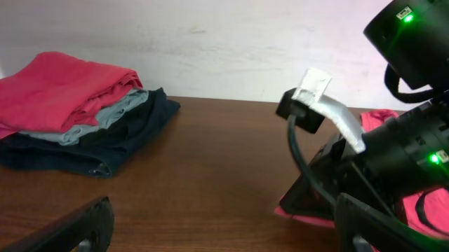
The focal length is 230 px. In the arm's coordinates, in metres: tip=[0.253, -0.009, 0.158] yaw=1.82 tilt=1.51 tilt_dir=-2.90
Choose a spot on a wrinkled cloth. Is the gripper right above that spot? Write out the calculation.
Wrinkled cloth: pixel (94, 159)
Spot straight below the gripper: below the image
Offset right in the image ≈ -0.182 m
Offset up in the image ≈ 0.203 m
Image right, in the arm's axes = (cos(yaw), sin(yaw)) = (cos(1.82), sin(1.82)) = (-0.247, 0.969)
Image up, in the arm's axes = (-sin(yaw), cos(yaw)) = (-0.969, -0.247)
Move = offset right * image right + offset up * image up = -0.182 * (-0.247, 0.969) + 0.203 * (-0.969, -0.247) = (-0.152, -0.226) m
Goal = tip + move = (0.253, -0.009) + (-0.152, -0.226) = (0.101, -0.235) m
Length of the move = sqrt((-0.152)^2 + (-0.226)^2) = 0.272 m
Lined up (within 0.02 m)? 0.272 >= 0.02, so no
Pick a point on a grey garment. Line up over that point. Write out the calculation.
Grey garment: pixel (111, 113)
Spot straight below the gripper: below the image
Offset right in the image ≈ -0.192 m
Offset up in the image ≈ 0.293 m
Image right, in the arm's axes = (cos(yaw), sin(yaw)) = (cos(1.82), sin(1.82)) = (-0.247, 0.969)
Image up, in the arm's axes = (-sin(yaw), cos(yaw)) = (-0.969, -0.247)
Move = offset right * image right + offset up * image up = -0.192 * (-0.247, 0.969) + 0.293 * (-0.969, -0.247) = (-0.236, -0.258) m
Goal = tip + move = (0.253, -0.009) + (-0.236, -0.258) = (0.017, -0.267) m
Length of the move = sqrt((-0.236)^2 + (-0.258)^2) = 0.350 m
Lined up already (within 0.02 m)? 0.350 >= 0.02, so no
